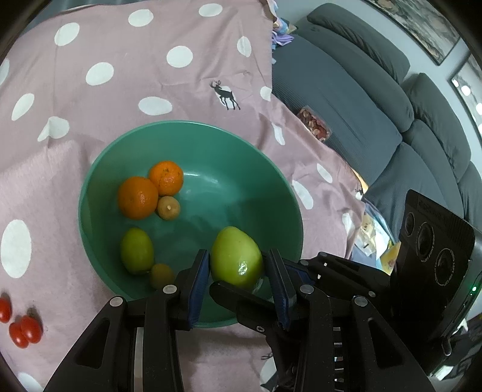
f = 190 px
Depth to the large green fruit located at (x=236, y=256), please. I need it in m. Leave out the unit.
0.108
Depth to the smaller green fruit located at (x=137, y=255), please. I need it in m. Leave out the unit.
0.142
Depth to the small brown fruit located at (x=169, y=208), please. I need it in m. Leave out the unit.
0.189
